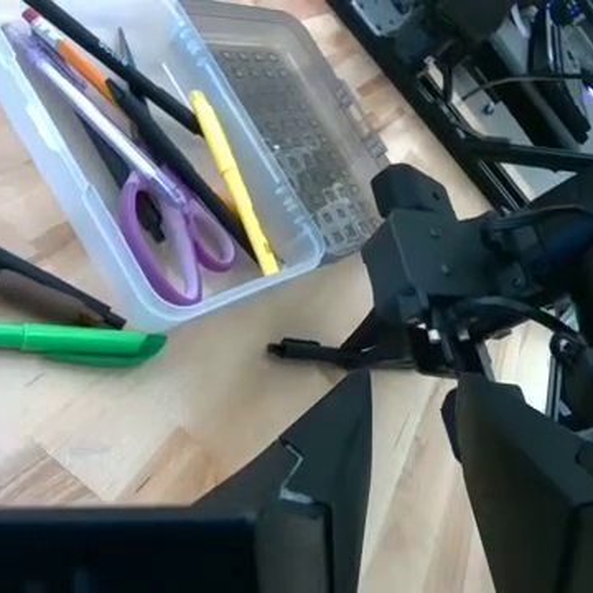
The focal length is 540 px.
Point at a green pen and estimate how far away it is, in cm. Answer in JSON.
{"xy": [71, 345], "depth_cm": 23.8}
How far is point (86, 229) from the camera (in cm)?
26.3
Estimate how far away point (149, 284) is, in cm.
25.9
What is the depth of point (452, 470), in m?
0.404
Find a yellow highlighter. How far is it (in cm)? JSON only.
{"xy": [218, 142], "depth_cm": 34.0}
